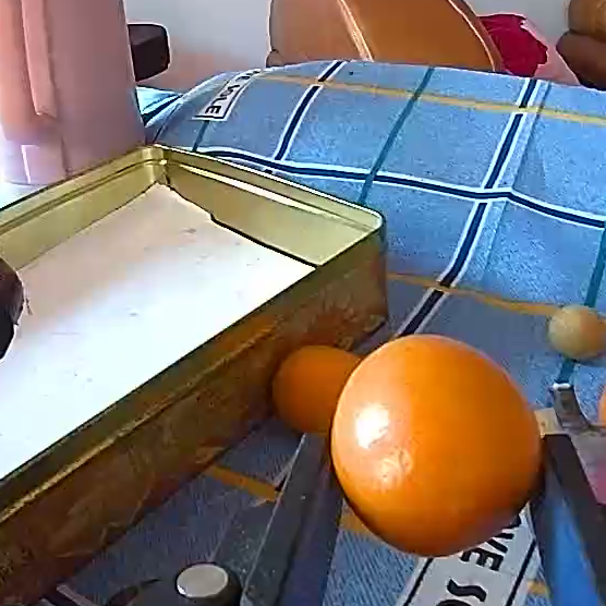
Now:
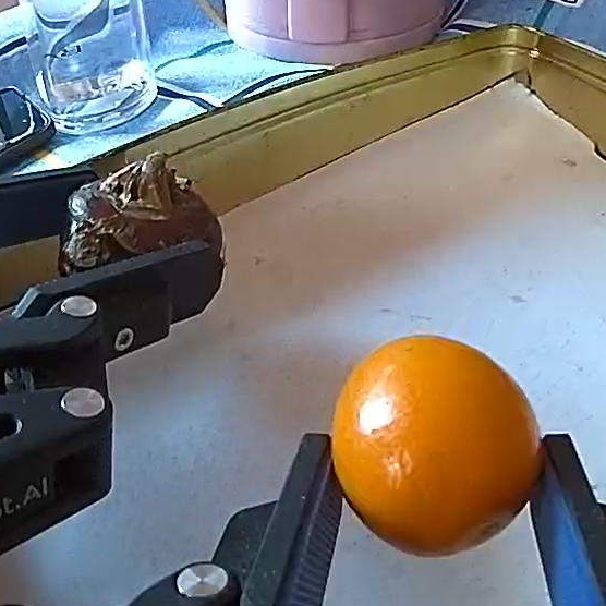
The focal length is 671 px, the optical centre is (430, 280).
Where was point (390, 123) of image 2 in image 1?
[74, 226]
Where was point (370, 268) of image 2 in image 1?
[52, 313]
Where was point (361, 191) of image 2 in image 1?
[54, 271]
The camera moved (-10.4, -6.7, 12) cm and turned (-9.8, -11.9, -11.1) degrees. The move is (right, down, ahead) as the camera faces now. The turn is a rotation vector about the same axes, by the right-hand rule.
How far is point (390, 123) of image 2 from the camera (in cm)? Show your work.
Match in image 1: (74, 226)
Lens distortion: too large to triangulate
Depth by eye: about 26.1 cm
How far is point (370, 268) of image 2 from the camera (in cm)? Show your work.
Match in image 1: (52, 313)
Lens distortion: too large to triangulate
Depth by eye: about 21.9 cm
